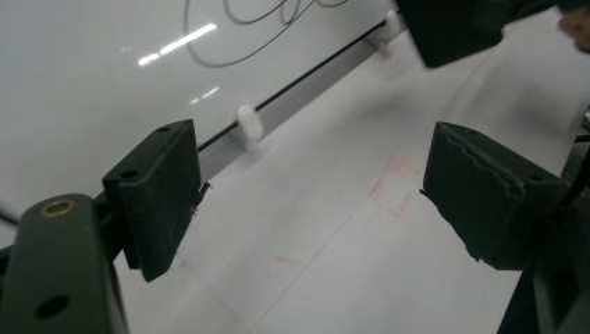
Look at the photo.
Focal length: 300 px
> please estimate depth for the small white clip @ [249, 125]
About 182 millimetres from the camera.
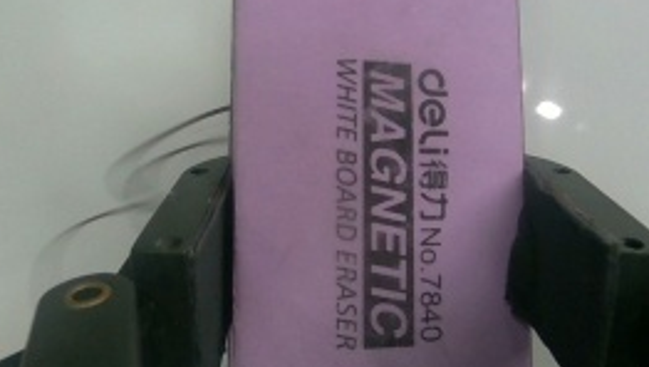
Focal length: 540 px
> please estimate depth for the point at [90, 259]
About 141 millimetres from the camera.
